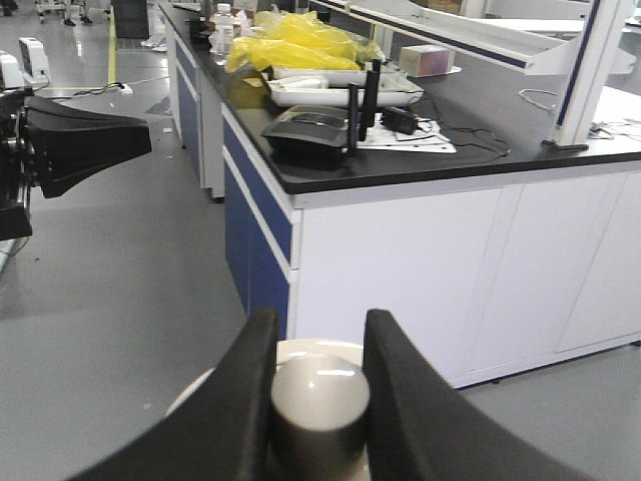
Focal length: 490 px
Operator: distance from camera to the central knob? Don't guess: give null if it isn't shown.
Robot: 3.9 inches
